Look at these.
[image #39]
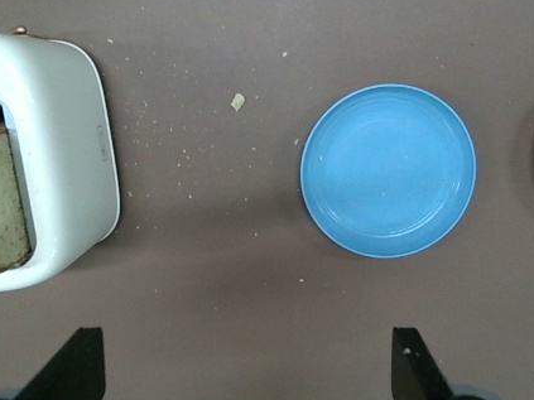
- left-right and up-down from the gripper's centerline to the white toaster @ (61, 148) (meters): 0.184 left, 0.043 up
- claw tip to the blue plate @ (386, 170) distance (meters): 0.428
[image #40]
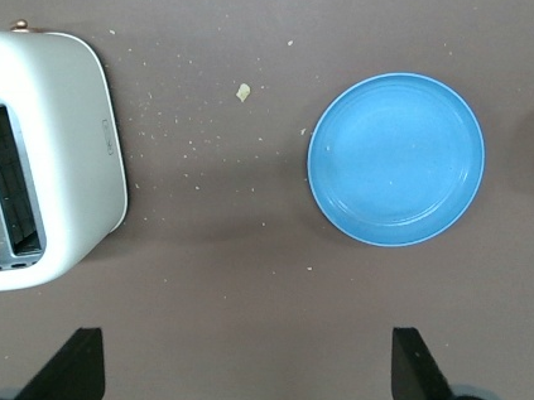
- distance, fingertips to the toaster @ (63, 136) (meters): 0.320
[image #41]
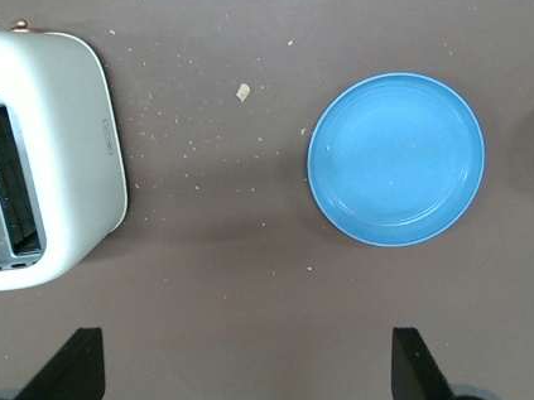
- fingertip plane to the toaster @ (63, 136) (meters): 0.261
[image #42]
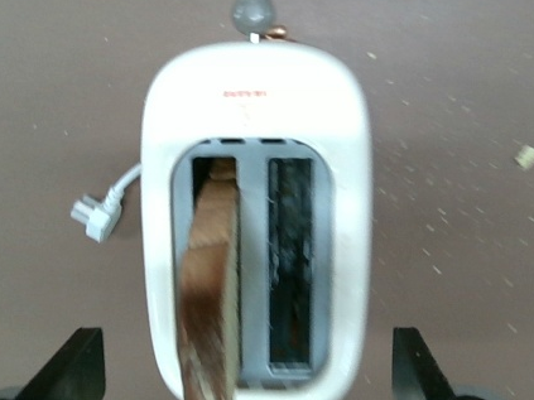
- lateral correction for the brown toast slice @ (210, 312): left
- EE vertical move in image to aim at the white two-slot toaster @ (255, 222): up
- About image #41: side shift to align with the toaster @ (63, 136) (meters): 0.177 left
